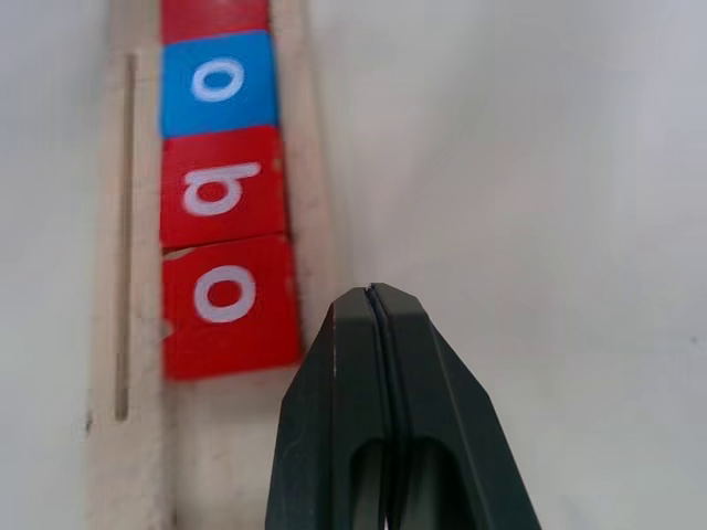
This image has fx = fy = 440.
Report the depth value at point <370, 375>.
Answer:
6.5 cm
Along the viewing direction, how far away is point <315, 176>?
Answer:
11.3 cm
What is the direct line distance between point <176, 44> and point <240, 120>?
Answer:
3.3 cm
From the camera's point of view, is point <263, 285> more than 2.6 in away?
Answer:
yes
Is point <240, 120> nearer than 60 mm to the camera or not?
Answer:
no
